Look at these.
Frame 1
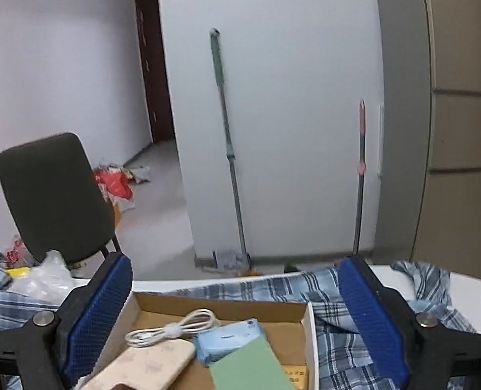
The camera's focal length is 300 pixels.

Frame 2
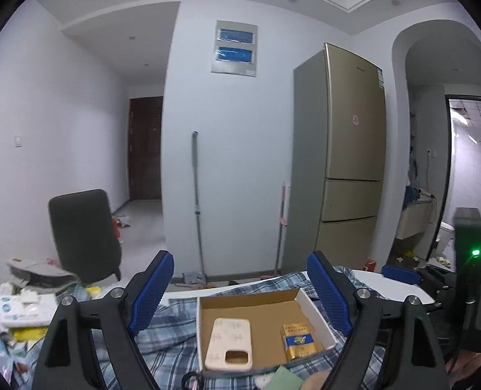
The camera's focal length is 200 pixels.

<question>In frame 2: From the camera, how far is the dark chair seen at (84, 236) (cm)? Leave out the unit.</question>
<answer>73</answer>
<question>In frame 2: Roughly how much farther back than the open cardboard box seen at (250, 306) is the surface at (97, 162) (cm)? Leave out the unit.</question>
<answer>188</answer>
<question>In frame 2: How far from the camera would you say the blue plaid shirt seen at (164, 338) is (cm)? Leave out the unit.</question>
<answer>27</answer>
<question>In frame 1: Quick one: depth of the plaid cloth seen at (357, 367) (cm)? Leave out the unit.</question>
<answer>29</answer>
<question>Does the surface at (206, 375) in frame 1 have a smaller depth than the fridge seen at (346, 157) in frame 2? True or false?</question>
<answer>true</answer>
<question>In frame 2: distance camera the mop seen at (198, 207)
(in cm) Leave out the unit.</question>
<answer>135</answer>
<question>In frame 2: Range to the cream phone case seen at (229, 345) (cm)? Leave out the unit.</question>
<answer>26</answer>
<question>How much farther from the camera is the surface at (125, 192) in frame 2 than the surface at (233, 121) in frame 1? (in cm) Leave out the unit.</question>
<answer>215</answer>
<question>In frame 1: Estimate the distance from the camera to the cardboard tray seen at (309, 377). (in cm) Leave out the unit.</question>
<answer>27</answer>
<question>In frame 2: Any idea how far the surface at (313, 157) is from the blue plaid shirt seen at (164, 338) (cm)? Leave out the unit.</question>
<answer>116</answer>
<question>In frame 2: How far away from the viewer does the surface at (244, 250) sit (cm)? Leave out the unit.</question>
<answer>152</answer>
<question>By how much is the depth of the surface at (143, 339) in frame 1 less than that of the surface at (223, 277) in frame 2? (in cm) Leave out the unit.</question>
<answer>121</answer>
